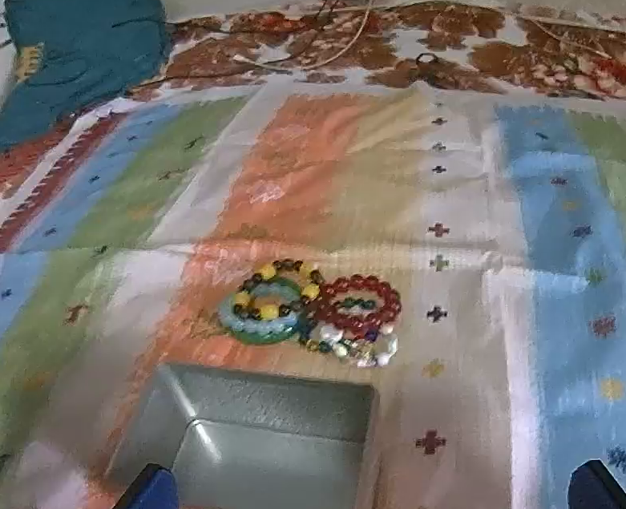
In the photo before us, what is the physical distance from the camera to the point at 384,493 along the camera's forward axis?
0.271 metres

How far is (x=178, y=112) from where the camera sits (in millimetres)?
772

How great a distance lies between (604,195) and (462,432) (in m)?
0.355

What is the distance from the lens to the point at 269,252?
46.0cm

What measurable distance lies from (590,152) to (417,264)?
0.333 meters

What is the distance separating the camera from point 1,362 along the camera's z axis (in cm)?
39.9

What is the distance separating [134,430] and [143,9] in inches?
42.34

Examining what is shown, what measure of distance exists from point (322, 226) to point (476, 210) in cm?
15.5

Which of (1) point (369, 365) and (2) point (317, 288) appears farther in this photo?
(2) point (317, 288)

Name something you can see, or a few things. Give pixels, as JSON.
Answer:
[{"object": "yellow-and-dark beaded bracelet", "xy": [284, 287]}, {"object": "red beaded bracelet", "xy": [361, 300]}]

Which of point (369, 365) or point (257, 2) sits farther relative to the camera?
point (257, 2)

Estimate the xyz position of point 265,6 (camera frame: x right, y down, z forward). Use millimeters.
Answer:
(-126, -588, 1060)

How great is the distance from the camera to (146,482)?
0.097 m

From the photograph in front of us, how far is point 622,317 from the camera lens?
13.69 inches

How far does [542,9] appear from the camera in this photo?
876 mm

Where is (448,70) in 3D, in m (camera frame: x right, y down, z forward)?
(0.219, -0.322, 0.785)

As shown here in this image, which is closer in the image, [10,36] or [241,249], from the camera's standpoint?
[241,249]

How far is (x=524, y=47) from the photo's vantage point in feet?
2.669
